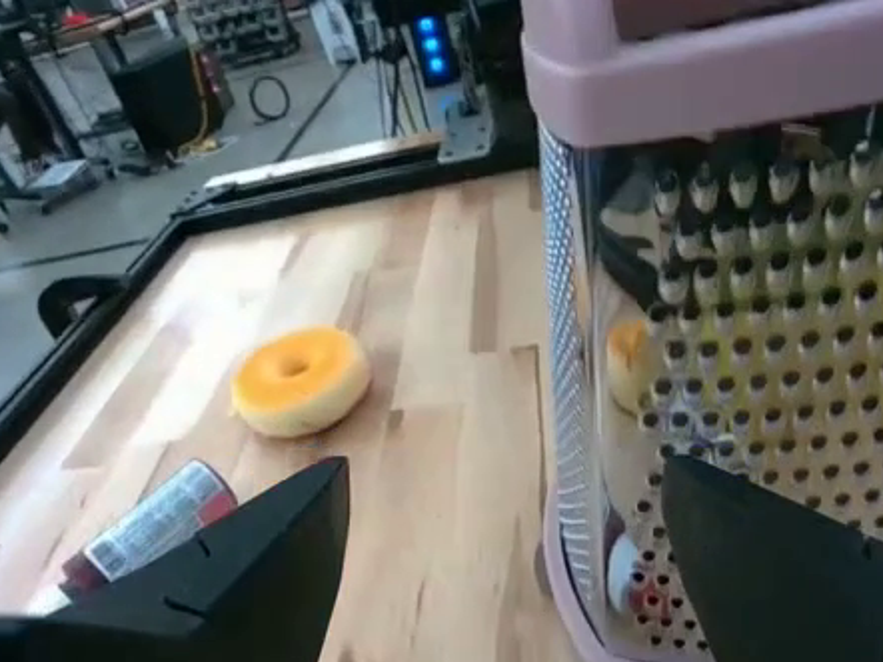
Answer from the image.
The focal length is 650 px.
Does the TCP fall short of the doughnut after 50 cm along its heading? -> No.
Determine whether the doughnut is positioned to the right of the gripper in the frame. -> No.
